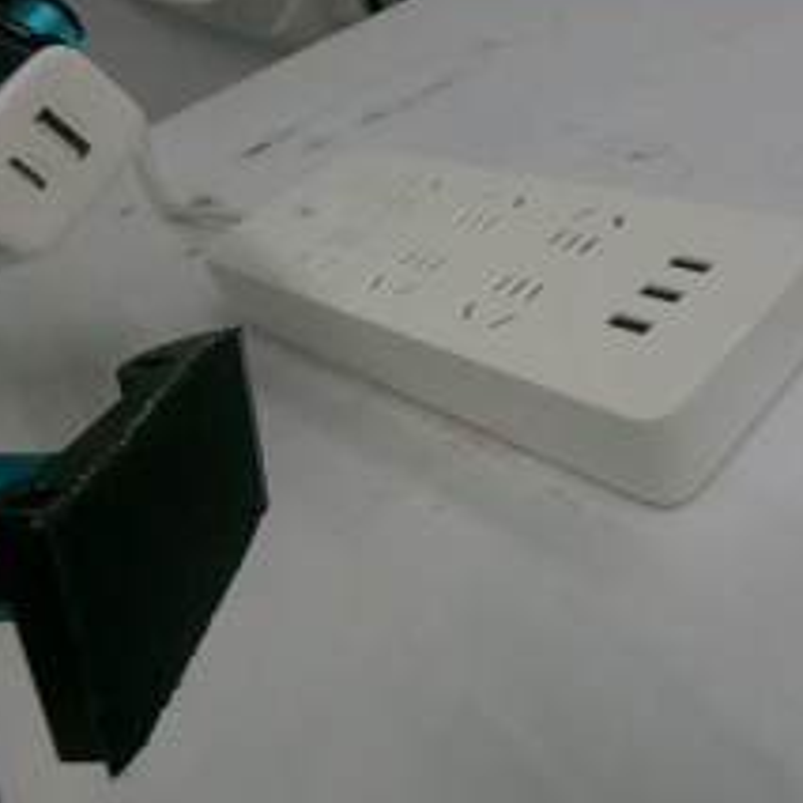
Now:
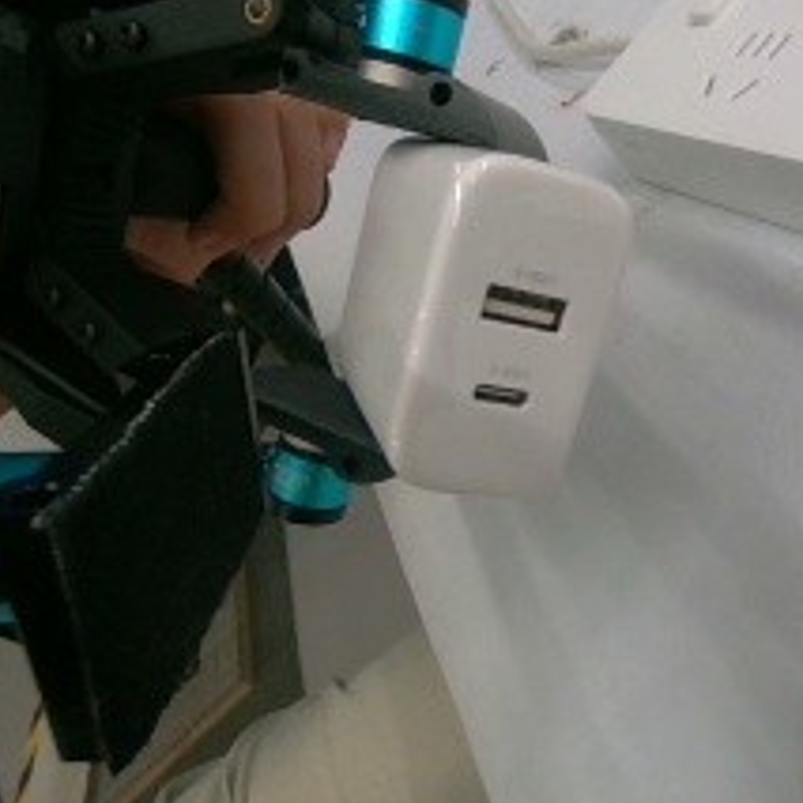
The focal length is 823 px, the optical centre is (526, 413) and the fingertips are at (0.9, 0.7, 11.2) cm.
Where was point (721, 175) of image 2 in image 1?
[302, 321]
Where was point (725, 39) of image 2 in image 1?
[320, 229]
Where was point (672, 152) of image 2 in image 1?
[268, 299]
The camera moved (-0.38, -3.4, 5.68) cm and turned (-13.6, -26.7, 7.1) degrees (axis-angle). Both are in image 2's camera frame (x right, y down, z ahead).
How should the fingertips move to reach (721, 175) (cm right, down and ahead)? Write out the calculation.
Same point in image 1: (302, 321)
Lens distortion: small
Corrected for the turn = (302, 321) rotated by (13.6, 26.7, -7.1) degrees = (670, 120)
Disparity in y = 120 − 175 = -55 px
Pixels from centre = 120 − 413 = -293 px
Depth = (focal length × move down − pixels from centre × move ahead) ÷ disparity = (823 × (-3.4) − (-293) × 5.68) ÷ (-55) = (-2798.2 − (-1664.24)) ÷ (-55) = -1133.96 ÷ (-55) = 20.6 cm
Right of the camera = (x − centre x) × depth ÷ focal length = (721 − 526) × 20.6 ÷ 823 = 4.9 cm
Down from the camera = (y − centre y) × depth ÷ focal length = (175 − 413) × 20.6 ÷ 823 = -6.0 cm
From the fingertips = (right, down, depth) − fingertips = (4.9, -6.0, 20.6) − (0.9, 0.7, 11.2) = (4.0, -6.7, 9.4) cm
If I closed now, would that point be between the fingertips? no
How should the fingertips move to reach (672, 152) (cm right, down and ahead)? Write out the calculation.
Same point in image 1: (268, 299)
Lens distortion: small
Corrected for the turn = (268, 299) rotated by (13.6, 26.7, -7.1) degrees = (633, 105)
Disparity in y = 105 − 152 = -47 px
Pixels from centre = 105 − 413 = -308 px
Depth = (focal length × move down − pixels from centre × move ahead) ÷ disparity = (823 × (-3.4) − (-308) × 5.68) ÷ (-47) = (-2798.2 − (-1749.44)) ÷ (-47) = -1048.76 ÷ (-47) = 22.3 cm
Right of the camera = (x − centre x) × depth ÷ focal length = (672 − 526) × 22.3 ÷ 823 = 4.0 cm
Down from the camera = (y − centre y) × depth ÷ focal length = (152 − 413) × 22.3 ÷ 823 = -7.1 cm
From the fingertips = (right, down, depth) − fingertips = (4.0, -7.1, 22.3) − (0.9, 0.7, 11.2) = (3.1, -7.8, 11.1) cm
If I closed now, would that point be between the fingertips? no
